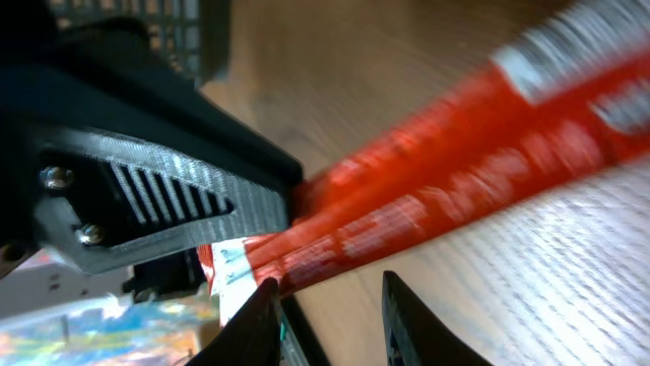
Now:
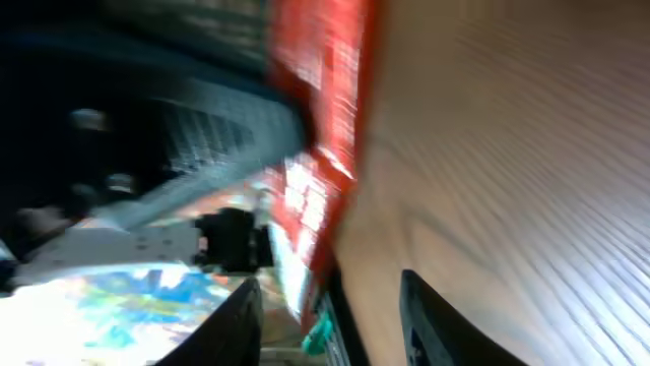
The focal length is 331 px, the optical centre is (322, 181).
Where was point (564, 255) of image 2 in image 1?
[477, 232]
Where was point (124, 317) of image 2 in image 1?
[66, 362]
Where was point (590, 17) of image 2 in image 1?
out of view
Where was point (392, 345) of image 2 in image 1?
[343, 337]
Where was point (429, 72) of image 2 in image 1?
[332, 60]
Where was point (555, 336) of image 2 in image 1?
[480, 309]
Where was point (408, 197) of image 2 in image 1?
hidden
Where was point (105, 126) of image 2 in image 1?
moved
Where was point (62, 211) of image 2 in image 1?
moved
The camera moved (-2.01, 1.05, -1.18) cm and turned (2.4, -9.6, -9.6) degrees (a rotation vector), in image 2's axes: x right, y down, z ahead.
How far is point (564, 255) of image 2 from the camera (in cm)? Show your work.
Same point in image 1: (477, 232)
Lens distortion: small
Corrected for the turn = (477, 232) rotated by (-2.4, 9.6, 9.6) degrees = (539, 285)
Disparity in y = 285 - 255 = 30 px
Pixels from centre = 285 - 181 = 104 px
Depth = (focal length · move down - pixels from centre · move ahead) / disparity = (331 · 1.05 - 104 · (-1.18)) / 30 = (347.55 - (-122.72)) / 30 = 470.27 / 30 = 15.7 cm
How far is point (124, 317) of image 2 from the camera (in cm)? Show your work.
Same point in image 1: (66, 362)
Lens distortion: small
Corrected for the turn = (66, 362) rotated by (-2.4, 9.6, 9.6) degrees = (117, 322)
Disparity in x = 117 - 124 = -7 px, too small to triangulate
Estimated depth ≈ 141.3 cm
